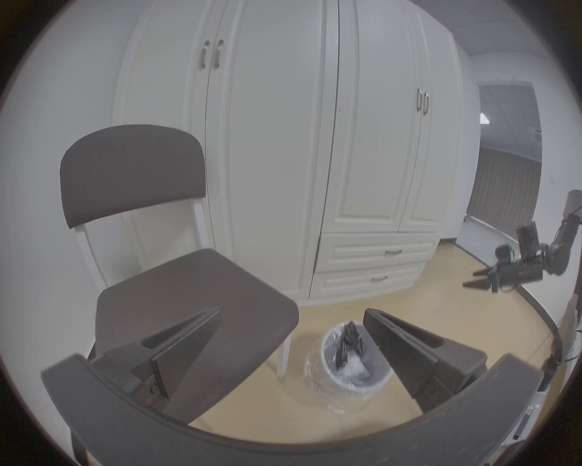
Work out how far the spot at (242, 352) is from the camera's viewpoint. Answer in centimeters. 19.7 cm
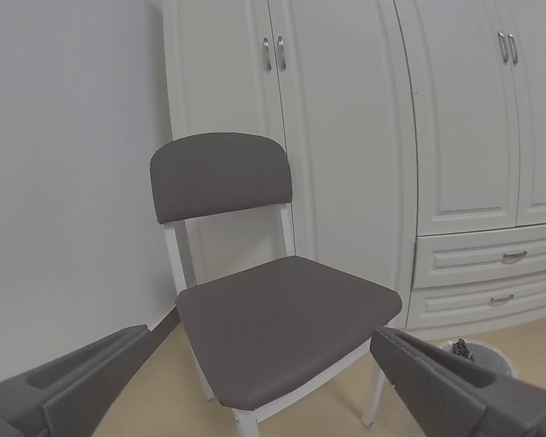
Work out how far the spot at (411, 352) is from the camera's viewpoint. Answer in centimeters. 6.5 cm
